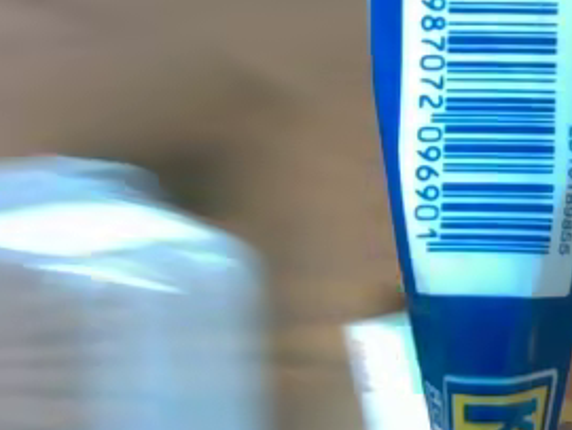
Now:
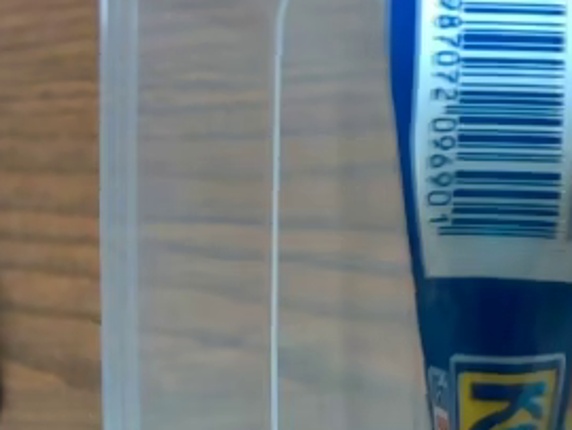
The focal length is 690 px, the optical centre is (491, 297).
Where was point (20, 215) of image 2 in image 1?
out of view
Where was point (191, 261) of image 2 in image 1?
out of view
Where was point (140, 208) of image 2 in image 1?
out of view
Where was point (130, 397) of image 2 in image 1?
out of view
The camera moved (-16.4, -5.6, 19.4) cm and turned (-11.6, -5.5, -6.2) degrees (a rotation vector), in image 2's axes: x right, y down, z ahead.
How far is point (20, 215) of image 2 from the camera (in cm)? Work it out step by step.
In image 1: out of view, so can't triangulate
Depth ≈ 22.8 cm
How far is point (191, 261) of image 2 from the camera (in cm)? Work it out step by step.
In image 1: out of view, so can't triangulate
Depth ≈ 21.0 cm
